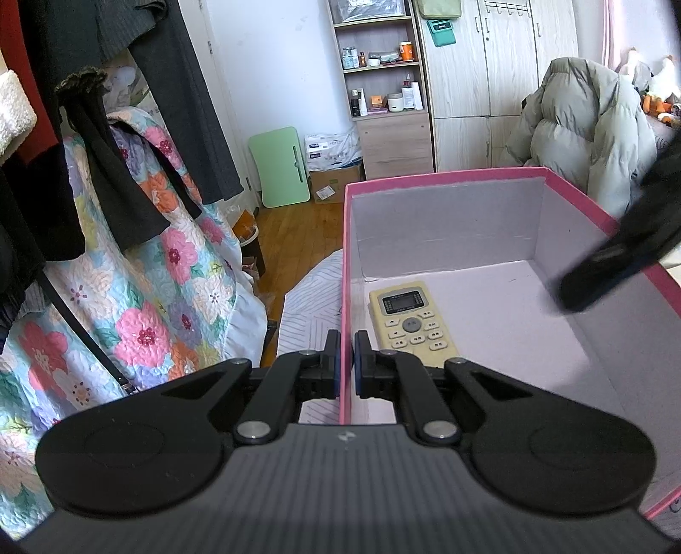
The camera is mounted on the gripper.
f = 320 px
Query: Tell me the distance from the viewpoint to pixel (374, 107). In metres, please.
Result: about 1.845 metres
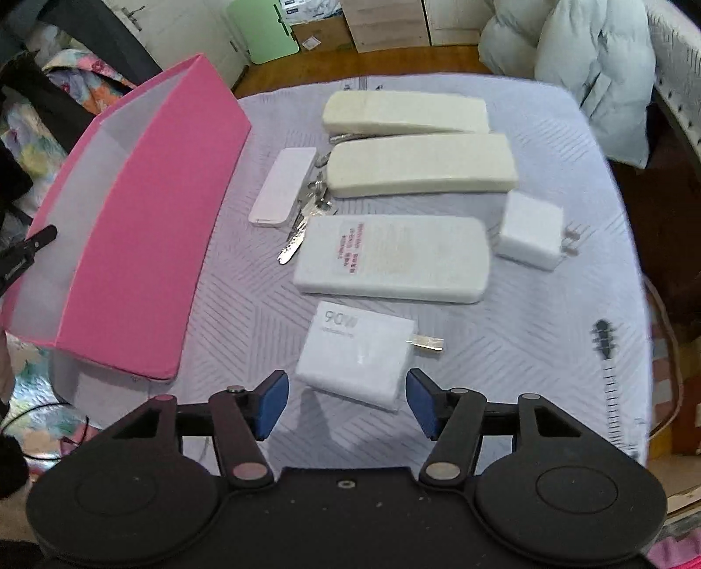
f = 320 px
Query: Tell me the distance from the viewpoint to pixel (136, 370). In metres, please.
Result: about 0.190 metres
